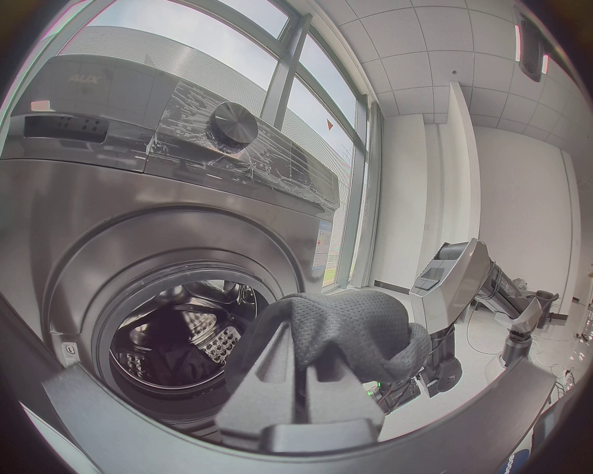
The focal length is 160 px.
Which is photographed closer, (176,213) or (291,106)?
(176,213)

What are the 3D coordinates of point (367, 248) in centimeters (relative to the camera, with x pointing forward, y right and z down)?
(207.6, 97.7, 16.4)

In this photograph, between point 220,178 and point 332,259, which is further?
point 332,259

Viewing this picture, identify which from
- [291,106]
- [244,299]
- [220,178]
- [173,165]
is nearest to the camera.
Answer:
[173,165]

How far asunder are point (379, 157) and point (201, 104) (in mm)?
2644

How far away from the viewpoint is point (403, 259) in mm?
2059

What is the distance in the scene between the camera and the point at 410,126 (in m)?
1.98

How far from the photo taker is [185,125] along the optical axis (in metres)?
0.12

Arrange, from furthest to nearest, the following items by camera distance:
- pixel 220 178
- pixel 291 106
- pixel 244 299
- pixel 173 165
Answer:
pixel 291 106 > pixel 244 299 > pixel 220 178 > pixel 173 165

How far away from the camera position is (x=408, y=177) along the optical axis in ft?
6.69

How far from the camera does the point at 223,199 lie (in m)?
0.18

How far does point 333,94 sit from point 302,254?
2069 millimetres

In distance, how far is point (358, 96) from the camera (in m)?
1.94

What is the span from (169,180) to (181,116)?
69mm

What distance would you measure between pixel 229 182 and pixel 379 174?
2525 millimetres

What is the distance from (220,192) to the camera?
0.18 m

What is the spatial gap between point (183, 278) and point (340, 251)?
2.03 meters

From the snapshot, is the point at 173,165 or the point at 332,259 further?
the point at 332,259

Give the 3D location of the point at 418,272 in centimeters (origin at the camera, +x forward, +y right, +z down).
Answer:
(195.6, 177.4, 51.1)

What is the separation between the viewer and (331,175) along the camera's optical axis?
0.37 m

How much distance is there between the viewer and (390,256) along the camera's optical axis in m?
2.17

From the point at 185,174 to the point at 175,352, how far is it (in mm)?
463

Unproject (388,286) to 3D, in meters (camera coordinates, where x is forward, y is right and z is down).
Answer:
(2.188, 1.415, 0.755)
